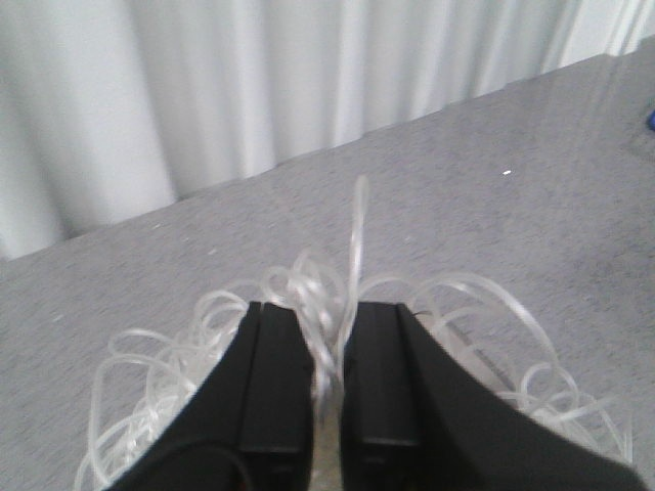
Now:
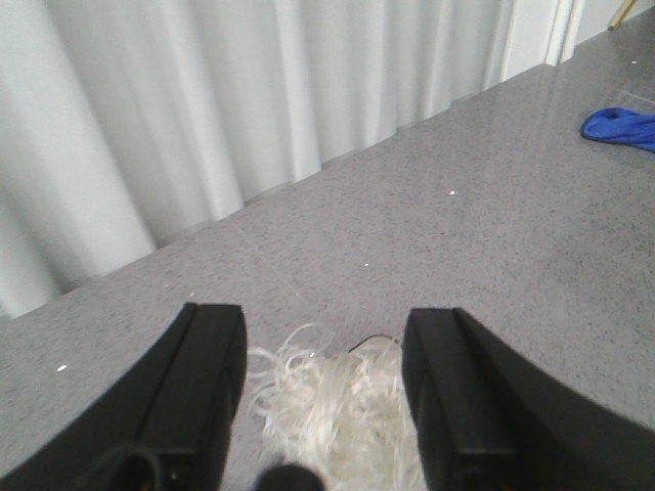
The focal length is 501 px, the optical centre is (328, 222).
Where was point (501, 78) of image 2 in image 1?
[561, 64]
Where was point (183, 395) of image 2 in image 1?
on the gripper
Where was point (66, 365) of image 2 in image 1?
[62, 316]
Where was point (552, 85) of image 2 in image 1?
[613, 75]
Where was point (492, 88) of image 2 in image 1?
[550, 72]
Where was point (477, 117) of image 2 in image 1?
[533, 99]
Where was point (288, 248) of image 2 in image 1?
[321, 213]
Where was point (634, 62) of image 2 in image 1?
out of view
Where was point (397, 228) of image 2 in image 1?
[444, 204]
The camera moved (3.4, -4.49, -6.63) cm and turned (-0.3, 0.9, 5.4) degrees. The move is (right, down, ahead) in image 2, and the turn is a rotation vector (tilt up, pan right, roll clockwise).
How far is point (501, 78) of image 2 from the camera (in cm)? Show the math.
In image 1: (561, 64)
Lens distortion: small
Without the rotation = (561, 64) rotated by (0.3, -0.9, -5.4) degrees = (536, 41)
Disparity in y = 41 − 78 = -37 px
Pixels from centre = 41 − 222 = -181 px
Depth = (focal length × move down − pixels from centre × move ahead) / disparity = (501 × (-4.49) − (-181) × (-6.63)) / (-37) = (-2249.49 − 1200.03) / (-37) = -3449.52 / (-37) = 93.2 cm
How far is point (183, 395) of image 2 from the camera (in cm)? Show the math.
In image 1: it moves with the camera, so can't triangulate
Depth by eye ≈ 8.3 cm
